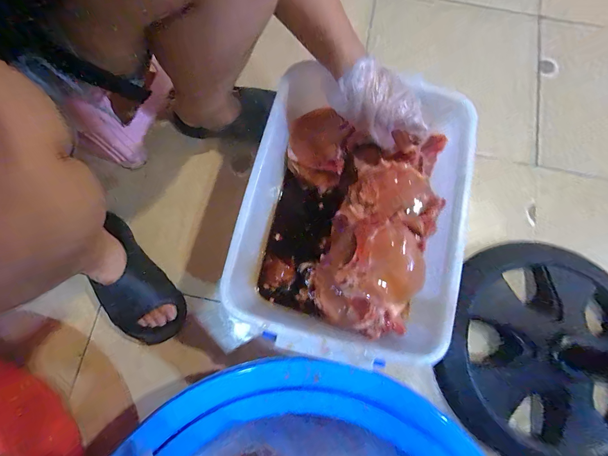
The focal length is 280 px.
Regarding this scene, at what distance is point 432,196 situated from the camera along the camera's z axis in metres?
0.419

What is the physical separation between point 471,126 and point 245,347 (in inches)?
20.68

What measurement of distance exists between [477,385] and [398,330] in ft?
0.911

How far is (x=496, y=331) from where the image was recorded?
49.4 cm

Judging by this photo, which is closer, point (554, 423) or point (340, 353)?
point (340, 353)

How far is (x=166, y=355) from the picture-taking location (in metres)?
0.495

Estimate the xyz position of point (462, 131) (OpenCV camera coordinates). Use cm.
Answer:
(22.8, -13.9, 40.0)

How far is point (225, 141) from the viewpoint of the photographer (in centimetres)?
57.6

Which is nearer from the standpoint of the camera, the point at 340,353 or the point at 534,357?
the point at 340,353

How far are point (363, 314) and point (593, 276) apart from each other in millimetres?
451

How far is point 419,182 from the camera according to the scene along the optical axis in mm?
428

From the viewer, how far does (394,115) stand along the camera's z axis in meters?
0.379

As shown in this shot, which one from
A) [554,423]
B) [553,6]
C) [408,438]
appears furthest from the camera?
[553,6]

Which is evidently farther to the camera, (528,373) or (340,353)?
(528,373)

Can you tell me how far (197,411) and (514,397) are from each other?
20.61 inches

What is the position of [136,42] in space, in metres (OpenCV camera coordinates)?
(-0.176, -0.195, 0.293)

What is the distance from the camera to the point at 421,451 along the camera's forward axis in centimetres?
31.8

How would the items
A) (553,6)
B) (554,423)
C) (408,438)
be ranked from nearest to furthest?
(408,438), (554,423), (553,6)

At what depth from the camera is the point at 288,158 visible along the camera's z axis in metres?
0.492

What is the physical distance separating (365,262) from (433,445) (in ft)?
0.727

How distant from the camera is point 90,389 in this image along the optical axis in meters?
0.472

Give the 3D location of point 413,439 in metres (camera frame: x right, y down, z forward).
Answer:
(0.127, 0.245, 0.321)

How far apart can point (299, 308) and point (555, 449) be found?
1.584 ft
